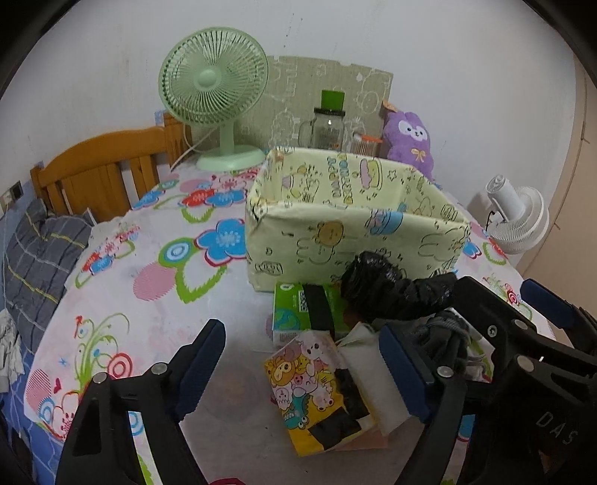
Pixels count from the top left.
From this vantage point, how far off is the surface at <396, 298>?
15.0 centimetres
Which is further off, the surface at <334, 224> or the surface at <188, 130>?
the surface at <188, 130>
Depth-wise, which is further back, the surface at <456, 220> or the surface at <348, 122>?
the surface at <348, 122>
